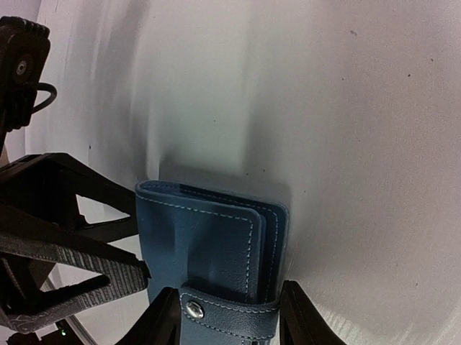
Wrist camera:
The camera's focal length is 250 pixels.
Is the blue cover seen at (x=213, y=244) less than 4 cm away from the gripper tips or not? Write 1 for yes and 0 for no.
1
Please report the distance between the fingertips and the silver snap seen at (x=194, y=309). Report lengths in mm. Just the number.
16
